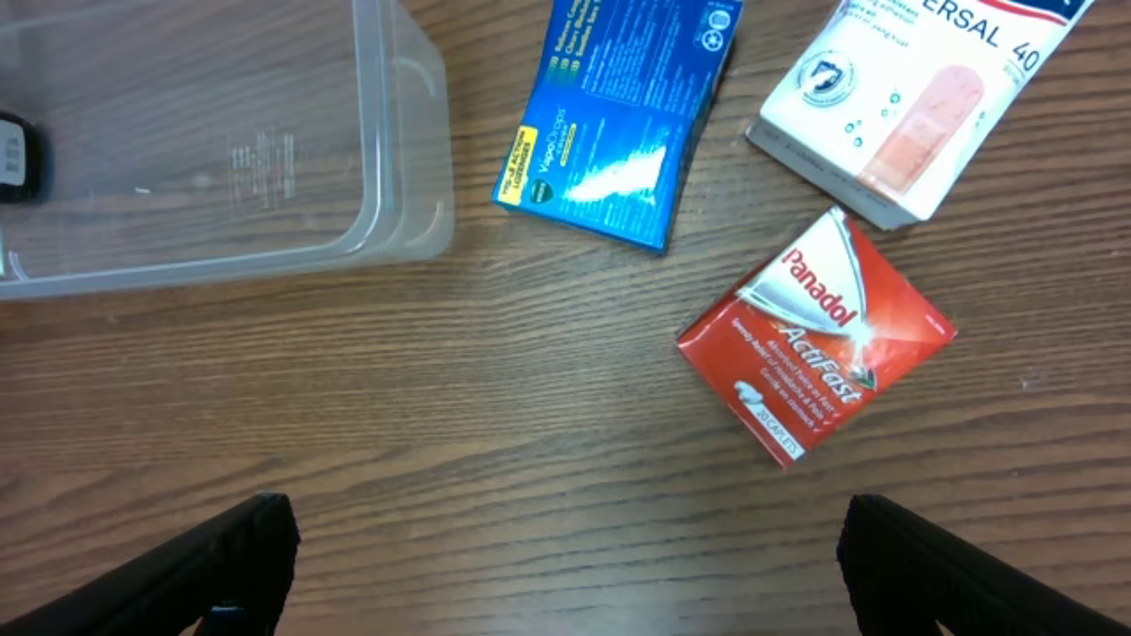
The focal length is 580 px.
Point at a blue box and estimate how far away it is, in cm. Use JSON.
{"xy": [598, 159], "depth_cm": 24.9}
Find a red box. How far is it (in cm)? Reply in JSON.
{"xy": [822, 327], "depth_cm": 23.4}
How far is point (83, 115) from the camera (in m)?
0.341
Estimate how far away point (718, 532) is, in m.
0.272
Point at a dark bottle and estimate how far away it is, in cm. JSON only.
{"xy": [29, 158], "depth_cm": 33.4}
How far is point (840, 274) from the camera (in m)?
0.233
